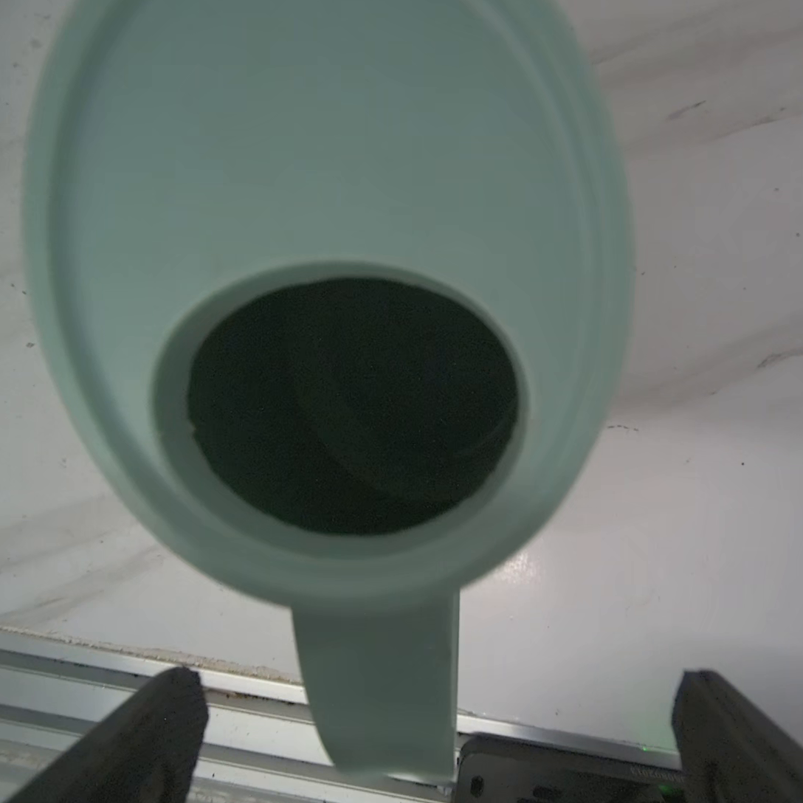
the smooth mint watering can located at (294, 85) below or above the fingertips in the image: above
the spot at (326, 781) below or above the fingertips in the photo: below
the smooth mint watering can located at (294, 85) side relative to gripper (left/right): left
